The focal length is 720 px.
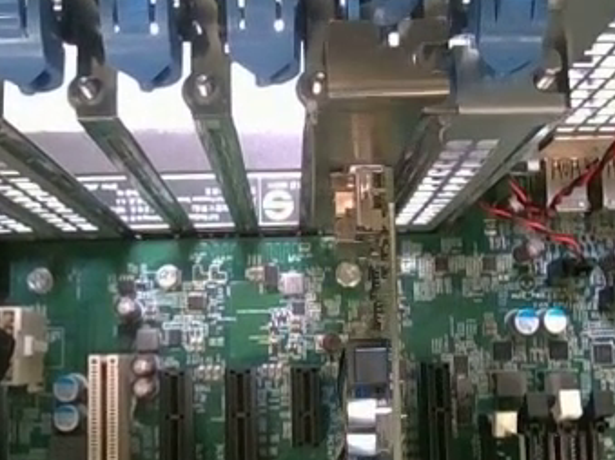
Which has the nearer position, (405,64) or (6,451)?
(405,64)

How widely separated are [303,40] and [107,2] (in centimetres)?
3.3

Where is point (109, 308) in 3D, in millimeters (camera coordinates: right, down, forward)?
(-64, 26, 230)

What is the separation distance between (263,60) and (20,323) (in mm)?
128

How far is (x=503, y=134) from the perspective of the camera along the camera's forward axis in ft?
0.462

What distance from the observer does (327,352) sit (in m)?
0.228

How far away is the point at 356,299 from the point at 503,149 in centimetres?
9.5

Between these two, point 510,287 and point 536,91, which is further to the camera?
point 510,287

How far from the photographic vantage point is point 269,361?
22.7 centimetres

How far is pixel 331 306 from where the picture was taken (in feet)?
0.758

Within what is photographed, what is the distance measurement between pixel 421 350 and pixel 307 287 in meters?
0.042

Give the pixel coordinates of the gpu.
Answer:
[363, 395]

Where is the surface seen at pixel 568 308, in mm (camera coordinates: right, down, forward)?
(86, 26, 232)

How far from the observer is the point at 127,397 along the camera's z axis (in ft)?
0.718

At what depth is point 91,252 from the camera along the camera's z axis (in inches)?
9.20

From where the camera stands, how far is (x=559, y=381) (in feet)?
0.739

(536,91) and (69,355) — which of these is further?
(69,355)

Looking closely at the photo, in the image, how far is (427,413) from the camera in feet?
0.727
